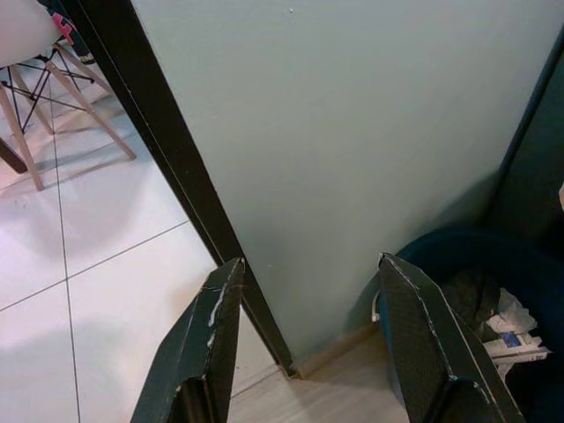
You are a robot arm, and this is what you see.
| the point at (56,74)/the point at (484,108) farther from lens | The point at (56,74). |
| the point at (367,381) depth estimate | 76 cm. |
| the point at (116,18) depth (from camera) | 20 cm. |
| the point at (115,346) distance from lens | 87 cm. |
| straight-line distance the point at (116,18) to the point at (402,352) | 22 cm. |
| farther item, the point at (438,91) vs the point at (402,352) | The point at (438,91). |
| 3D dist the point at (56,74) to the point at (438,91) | 124 cm. |
